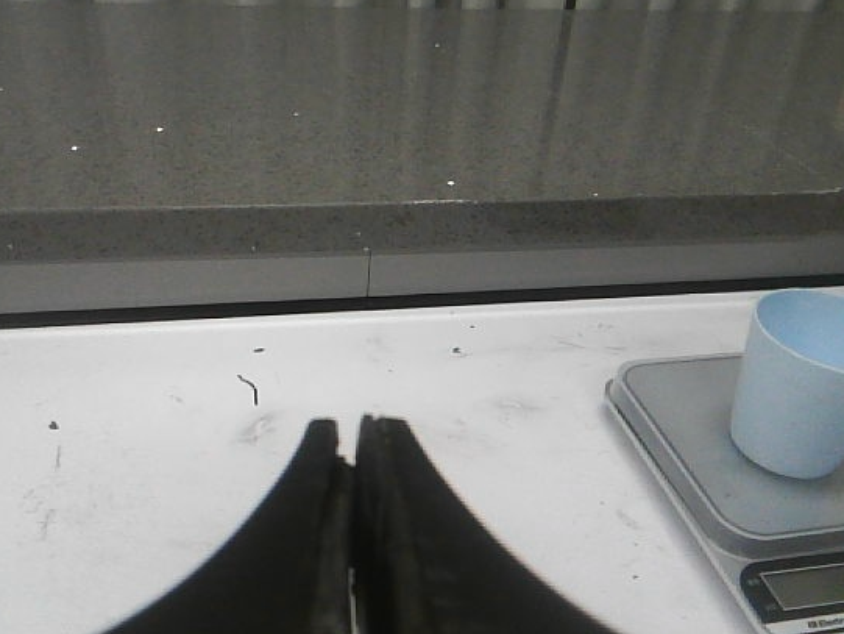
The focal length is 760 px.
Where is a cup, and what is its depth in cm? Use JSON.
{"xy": [794, 413], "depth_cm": 39.0}
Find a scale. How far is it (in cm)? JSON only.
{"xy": [777, 536], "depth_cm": 38.7}
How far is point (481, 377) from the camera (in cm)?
54.3
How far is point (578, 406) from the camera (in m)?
0.519
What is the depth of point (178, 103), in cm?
71.5
